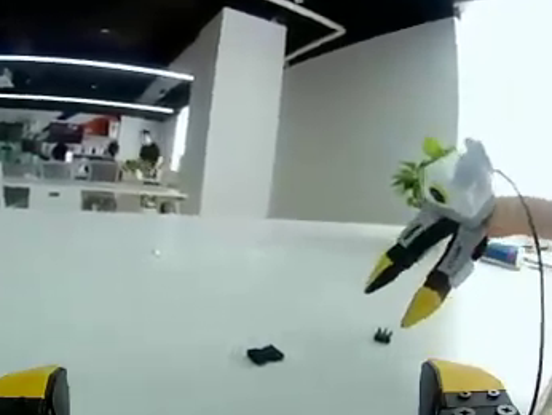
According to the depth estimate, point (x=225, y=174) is 348 cm from the camera.
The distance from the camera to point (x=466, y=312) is 45 cm.
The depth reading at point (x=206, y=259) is 62 cm.
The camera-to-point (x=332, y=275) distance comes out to 62 cm.
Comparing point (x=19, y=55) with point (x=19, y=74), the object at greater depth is point (x=19, y=74).
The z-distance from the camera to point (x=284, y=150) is 468 cm.
